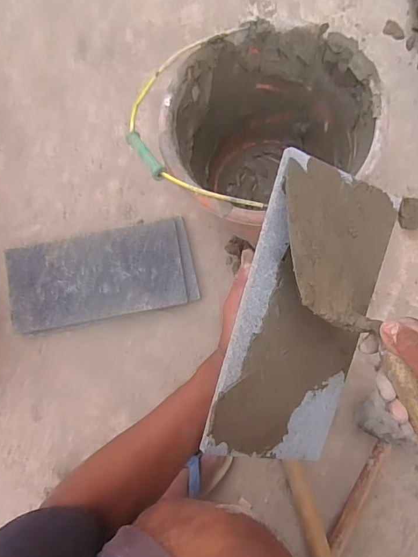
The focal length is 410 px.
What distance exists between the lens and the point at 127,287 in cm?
68.6

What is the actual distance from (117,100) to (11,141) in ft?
0.718

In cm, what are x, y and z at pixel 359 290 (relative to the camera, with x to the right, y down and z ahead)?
(15.6, 1.6, 42.1)

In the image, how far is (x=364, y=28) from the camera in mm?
783

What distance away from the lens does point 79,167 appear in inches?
30.77

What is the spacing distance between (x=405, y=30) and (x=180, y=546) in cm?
87.9

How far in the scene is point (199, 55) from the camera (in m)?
0.576

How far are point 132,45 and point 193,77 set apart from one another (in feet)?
1.039

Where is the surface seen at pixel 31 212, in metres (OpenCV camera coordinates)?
(-0.326, -0.114, 0.772)

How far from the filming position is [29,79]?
84.6 cm

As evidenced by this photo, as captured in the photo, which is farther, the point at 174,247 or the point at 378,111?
the point at 174,247

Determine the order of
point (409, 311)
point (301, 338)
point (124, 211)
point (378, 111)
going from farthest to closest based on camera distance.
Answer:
point (124, 211) → point (409, 311) → point (378, 111) → point (301, 338)

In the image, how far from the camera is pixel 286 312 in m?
0.399

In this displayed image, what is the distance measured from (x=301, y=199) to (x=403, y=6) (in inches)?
24.94

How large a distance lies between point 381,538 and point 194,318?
447 mm

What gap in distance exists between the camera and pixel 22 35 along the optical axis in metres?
0.861

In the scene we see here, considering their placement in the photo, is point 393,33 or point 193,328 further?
point 393,33

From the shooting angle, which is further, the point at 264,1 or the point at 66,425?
the point at 264,1

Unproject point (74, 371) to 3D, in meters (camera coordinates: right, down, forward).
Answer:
(-0.233, 0.165, 0.689)

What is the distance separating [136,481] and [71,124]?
2.217ft

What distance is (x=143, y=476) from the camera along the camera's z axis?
0.367m

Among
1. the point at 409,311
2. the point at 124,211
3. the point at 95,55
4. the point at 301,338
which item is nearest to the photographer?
the point at 301,338

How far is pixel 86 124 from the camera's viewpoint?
800 millimetres
